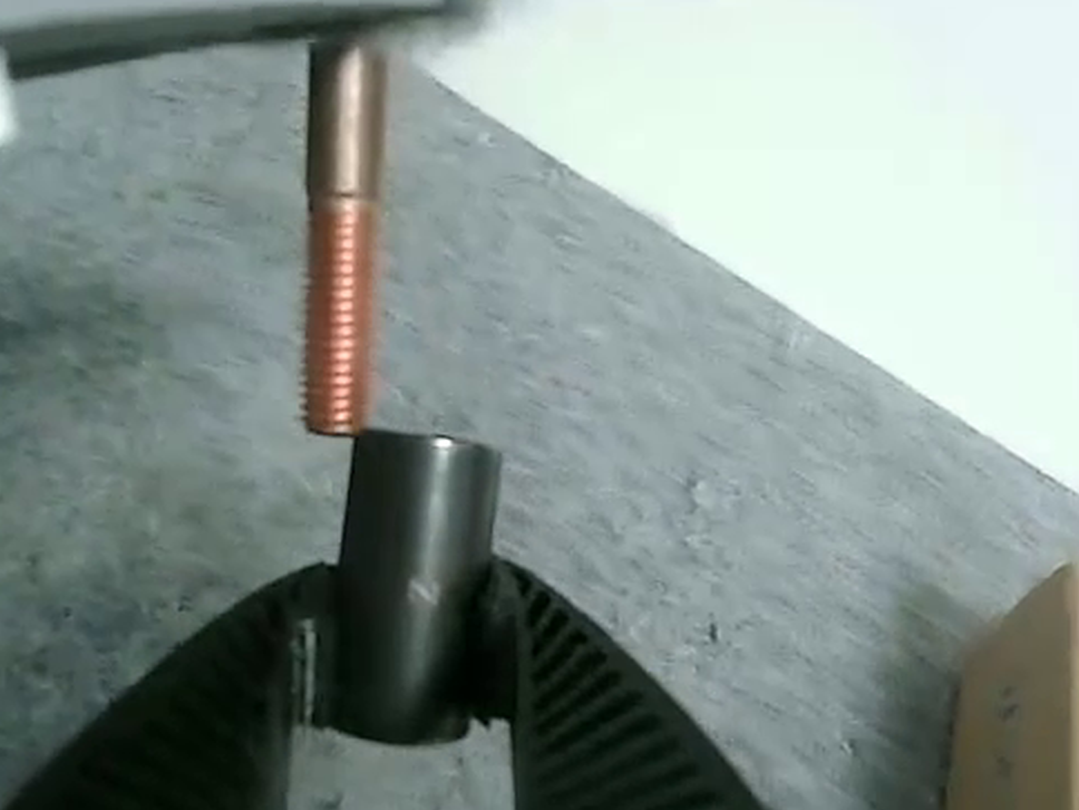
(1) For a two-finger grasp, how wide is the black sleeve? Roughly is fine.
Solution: 2 cm
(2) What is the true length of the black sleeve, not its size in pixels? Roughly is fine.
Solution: 4 cm
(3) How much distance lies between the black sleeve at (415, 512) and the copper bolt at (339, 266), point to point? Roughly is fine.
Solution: 3 cm
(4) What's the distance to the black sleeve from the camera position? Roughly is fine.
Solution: 12 cm
